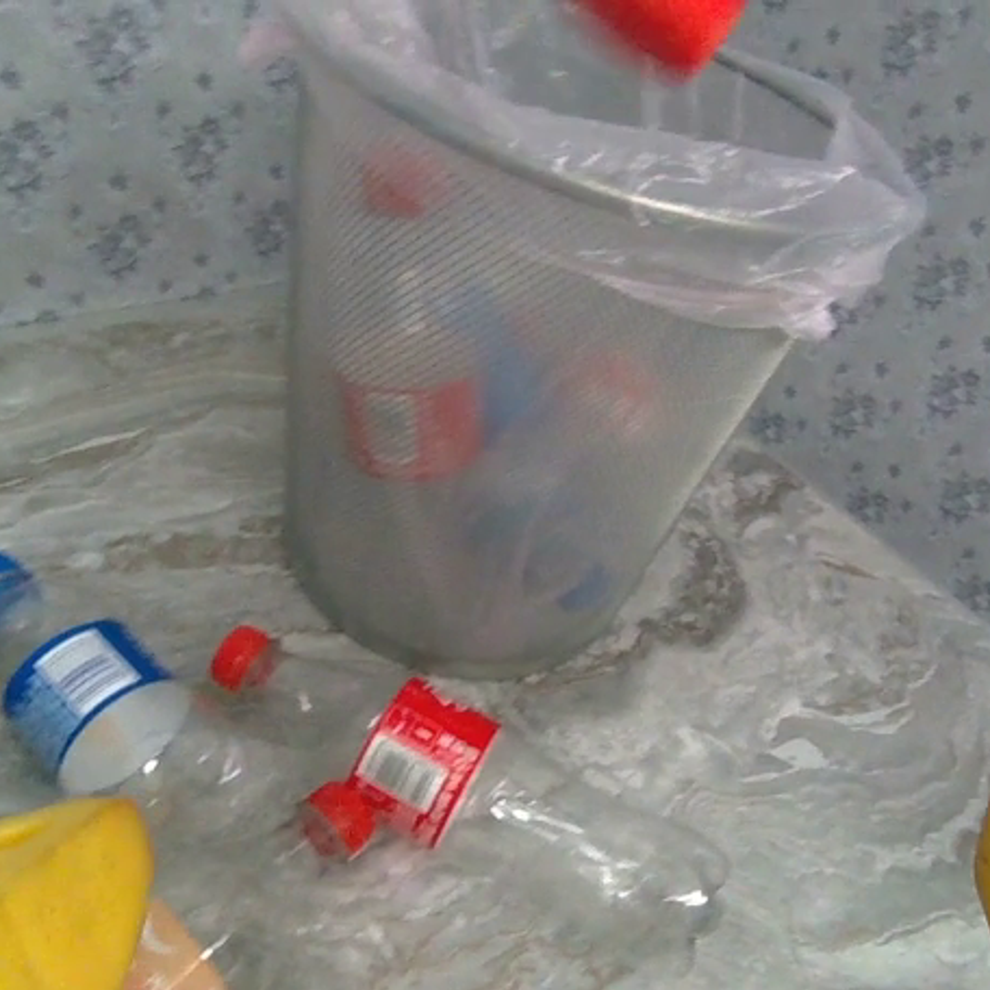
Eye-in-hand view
To line the gripper up with the blue-labelled bottle at (105, 717), it needs to move 6.9 inches left.
To line the gripper up with the small bottle at (457, 782), it needs to move 1.6 inches left.
The blue-labelled bottle at (105, 717) lies ahead of the gripper tips, along the gripper axis, by 7.5 inches.
